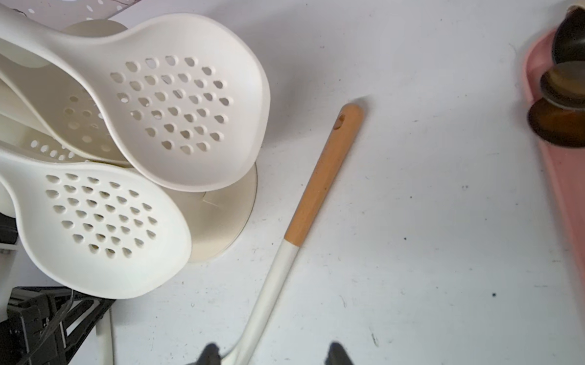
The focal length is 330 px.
Is point (71, 236) or point (30, 88) the nearer one?

point (30, 88)

Is point (297, 286) or point (250, 143) the nearer one?

point (250, 143)

Is point (453, 22) or point (213, 133) the nearer one?

point (213, 133)

what is distance of point (219, 245) to the camera
I need it in millimeters. Just the number.

325

